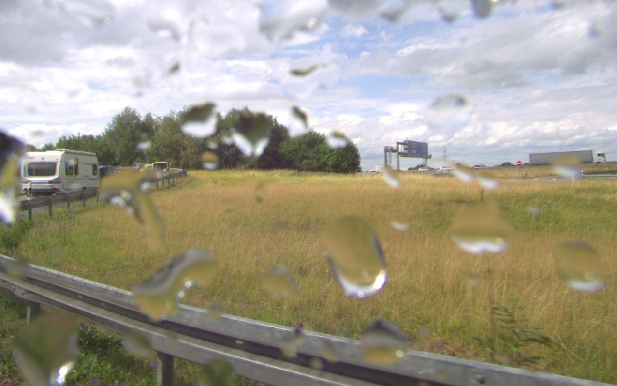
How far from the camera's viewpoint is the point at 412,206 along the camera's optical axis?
77.3 feet

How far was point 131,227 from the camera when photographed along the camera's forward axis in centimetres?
1345

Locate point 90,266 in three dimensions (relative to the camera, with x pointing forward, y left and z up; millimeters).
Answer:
(8077, 3853, -1256)

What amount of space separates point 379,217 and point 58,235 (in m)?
13.3

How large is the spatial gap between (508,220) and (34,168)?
23.3 m

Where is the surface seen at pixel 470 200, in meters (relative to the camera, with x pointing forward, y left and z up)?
(26.10, -8.40, -0.34)

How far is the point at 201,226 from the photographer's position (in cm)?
1496

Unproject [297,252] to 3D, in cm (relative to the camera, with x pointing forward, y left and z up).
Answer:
(1086, 27, -129)

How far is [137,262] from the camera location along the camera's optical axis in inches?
324

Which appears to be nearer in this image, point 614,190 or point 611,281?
point 611,281

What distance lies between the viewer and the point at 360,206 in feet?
75.7

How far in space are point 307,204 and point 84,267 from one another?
48.4 feet

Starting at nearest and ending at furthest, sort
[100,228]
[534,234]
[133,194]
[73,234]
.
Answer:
1. [73,234]
2. [100,228]
3. [534,234]
4. [133,194]

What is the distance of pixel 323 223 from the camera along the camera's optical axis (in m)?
18.4

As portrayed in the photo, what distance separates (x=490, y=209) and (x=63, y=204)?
62.2 ft

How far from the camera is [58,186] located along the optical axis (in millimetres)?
23761

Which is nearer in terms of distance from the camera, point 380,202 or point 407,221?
point 407,221

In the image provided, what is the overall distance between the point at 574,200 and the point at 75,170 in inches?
1040

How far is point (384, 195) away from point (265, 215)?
37.2 ft

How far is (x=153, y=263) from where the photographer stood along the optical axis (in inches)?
322

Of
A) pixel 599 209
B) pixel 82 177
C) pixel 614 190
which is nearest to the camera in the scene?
pixel 599 209

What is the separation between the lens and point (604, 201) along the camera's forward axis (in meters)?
25.3

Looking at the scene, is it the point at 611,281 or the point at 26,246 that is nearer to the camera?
the point at 611,281
